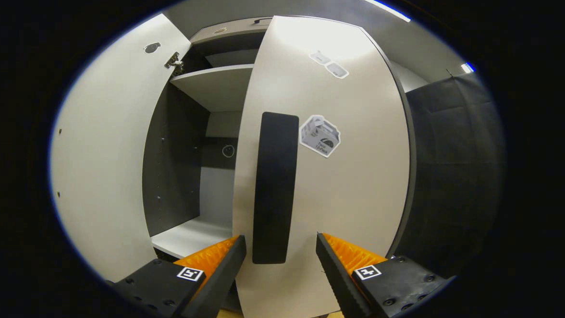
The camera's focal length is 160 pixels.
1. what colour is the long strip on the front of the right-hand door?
the long strip is black.
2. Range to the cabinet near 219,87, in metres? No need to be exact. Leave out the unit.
0.35
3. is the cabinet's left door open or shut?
it's wide open
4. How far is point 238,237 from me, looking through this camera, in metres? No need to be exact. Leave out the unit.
0.13
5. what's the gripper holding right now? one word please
nothing
